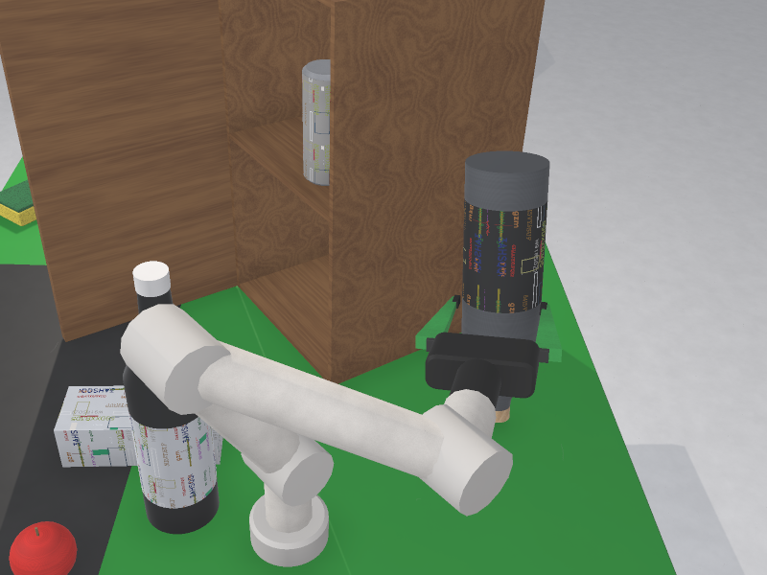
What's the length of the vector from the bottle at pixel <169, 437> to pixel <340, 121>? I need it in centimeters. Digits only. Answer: 35.2
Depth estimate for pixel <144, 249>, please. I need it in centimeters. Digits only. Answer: 111.9
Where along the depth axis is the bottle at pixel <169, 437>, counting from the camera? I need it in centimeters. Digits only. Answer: 80.8
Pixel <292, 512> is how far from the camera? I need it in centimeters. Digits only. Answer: 83.6
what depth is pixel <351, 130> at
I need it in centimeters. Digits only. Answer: 89.0
